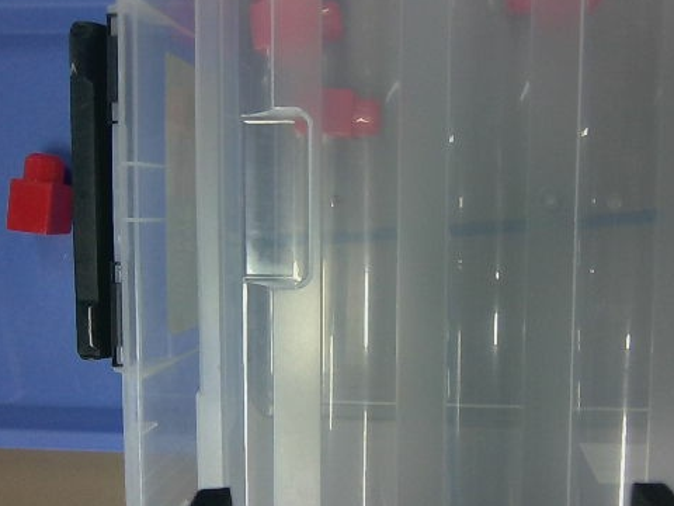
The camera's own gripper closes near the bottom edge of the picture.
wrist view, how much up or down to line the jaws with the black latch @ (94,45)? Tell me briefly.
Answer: That's 5.8 inches up, gripper frame.
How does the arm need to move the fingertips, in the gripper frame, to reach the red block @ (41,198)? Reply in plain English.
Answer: To get to the red block @ (41,198): 9.7 inches left, 2.8 inches up and 11.7 inches forward.
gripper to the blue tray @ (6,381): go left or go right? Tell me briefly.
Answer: Left.
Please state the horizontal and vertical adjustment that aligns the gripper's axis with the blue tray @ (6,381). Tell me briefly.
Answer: Shift 11.7 inches left and 2.7 inches down.
